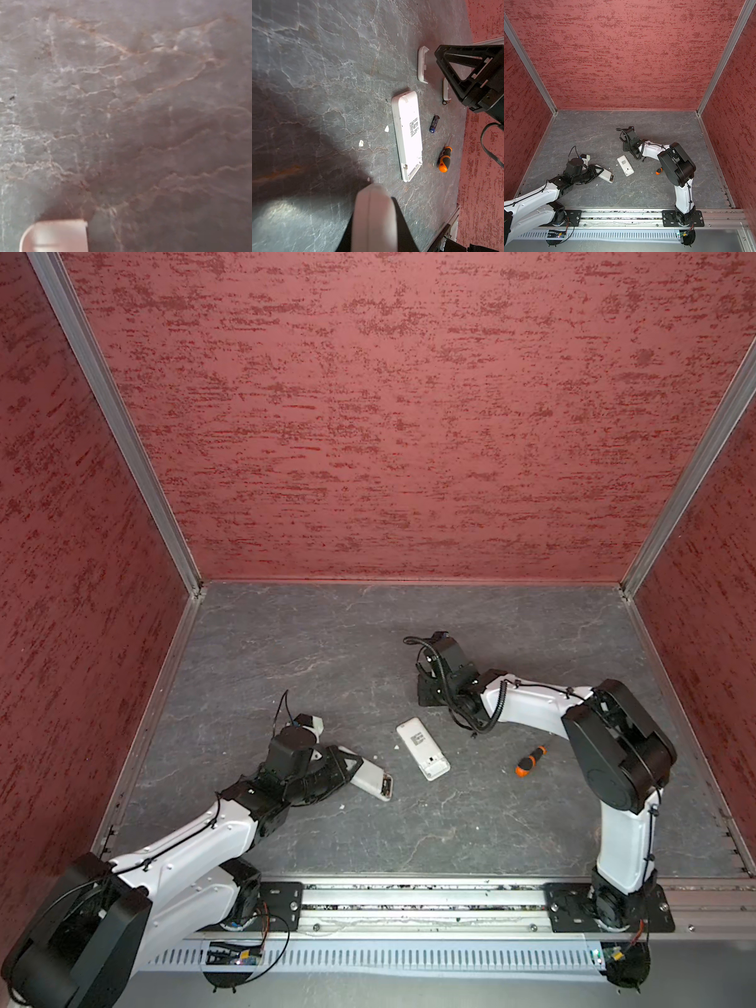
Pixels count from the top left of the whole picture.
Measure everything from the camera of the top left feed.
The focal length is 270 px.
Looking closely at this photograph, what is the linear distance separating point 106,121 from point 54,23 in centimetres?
5.8

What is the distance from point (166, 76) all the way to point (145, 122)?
0.023m

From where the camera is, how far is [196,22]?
0.491ft

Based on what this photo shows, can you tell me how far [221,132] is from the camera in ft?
0.460

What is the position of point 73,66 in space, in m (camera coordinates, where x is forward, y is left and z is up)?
(0.139, 0.028, 0.029)

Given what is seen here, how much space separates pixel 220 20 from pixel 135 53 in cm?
4.0

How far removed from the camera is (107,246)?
0.124 metres

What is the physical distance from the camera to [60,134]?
0.431 feet

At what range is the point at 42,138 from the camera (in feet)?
0.426

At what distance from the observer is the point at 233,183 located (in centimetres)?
13.6

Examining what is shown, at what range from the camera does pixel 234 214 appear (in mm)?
134

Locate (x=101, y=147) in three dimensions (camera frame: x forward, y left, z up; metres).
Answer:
(0.133, 0.013, -0.010)

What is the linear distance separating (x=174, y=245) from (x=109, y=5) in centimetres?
11.3

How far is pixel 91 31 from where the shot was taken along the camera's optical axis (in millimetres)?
144

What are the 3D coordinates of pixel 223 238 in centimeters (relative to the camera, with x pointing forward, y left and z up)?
(13.1, -3.7, -4.4)

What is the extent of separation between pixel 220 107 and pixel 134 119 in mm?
37

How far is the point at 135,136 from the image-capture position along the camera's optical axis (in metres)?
0.136
